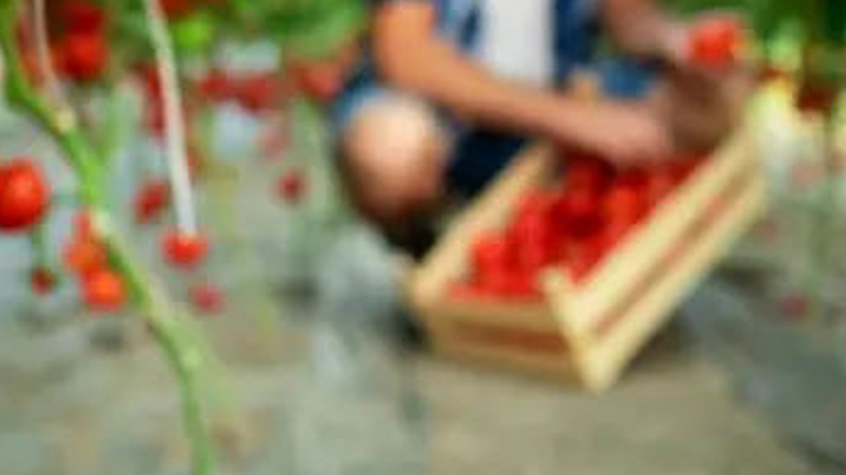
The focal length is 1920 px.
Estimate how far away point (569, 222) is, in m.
2.861
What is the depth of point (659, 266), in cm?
266.6
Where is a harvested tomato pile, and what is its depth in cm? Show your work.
Position in the image: (569, 225)
Edges: (457, 291), (705, 154)
Size in the image = sqrt((705 - 457)^2 + (291 - 154)^2) = 283 px
Real size: about 41.5 cm
Distance = focal length * real size / size in the image = 1920 * 41.5 / 283 = 281.6 cm
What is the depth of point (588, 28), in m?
3.112
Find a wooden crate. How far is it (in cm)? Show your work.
Position in the image: (608, 293)
Edges: (430, 339), (764, 200)
Size in the image = sqrt((764 - 430)^2 + (339 - 200)^2) = 362 px
Real size: about 49.7 cm
Distance = focal length * real size / size in the image = 1920 * 49.7 / 362 = 263.6 cm
